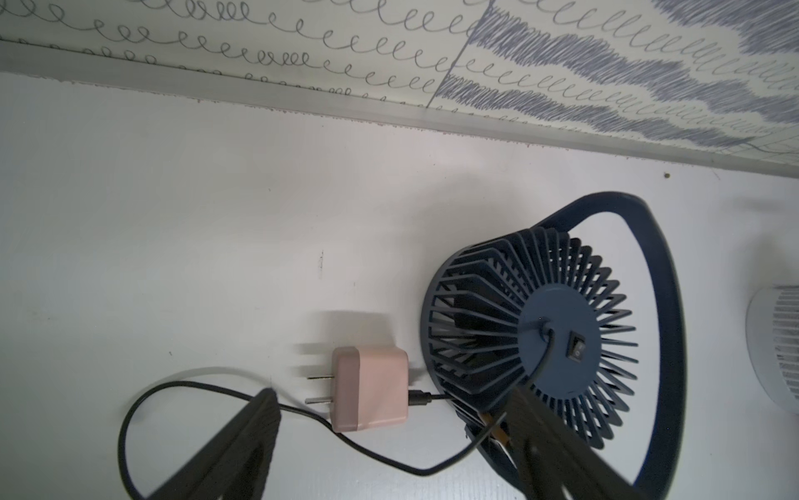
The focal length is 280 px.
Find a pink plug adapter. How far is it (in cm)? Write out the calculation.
Position in the image: (370, 370)
Opposite edges: (332, 389), (408, 389)
Size in the image = 408 - 332 = 76 px
True size: about 4.5 cm
Distance = focal length * true size / size in the image = 280 * 4.5 / 76 = 16.6 cm
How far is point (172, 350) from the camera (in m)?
0.16
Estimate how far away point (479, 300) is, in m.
0.16
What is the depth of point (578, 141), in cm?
29.3
